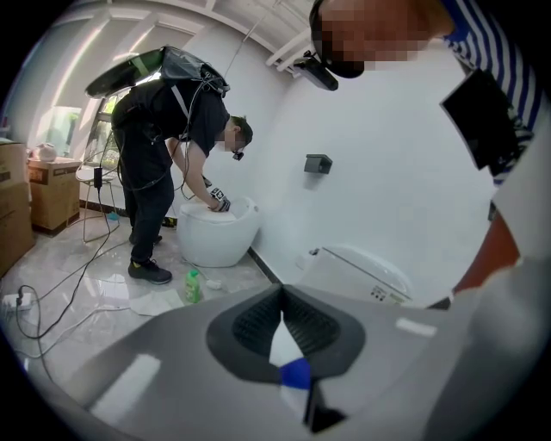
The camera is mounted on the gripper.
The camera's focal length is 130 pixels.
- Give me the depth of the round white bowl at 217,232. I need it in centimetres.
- It's roughly 89.9 centimetres from the lens.
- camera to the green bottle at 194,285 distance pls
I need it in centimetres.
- Depth: 59.5 centimetres.
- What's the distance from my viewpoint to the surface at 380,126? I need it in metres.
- It's roughly 0.611 metres from the lens.
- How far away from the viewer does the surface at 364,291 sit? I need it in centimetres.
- 34.5 centimetres, roughly.
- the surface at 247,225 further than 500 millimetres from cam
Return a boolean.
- true
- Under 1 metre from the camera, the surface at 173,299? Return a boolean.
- true
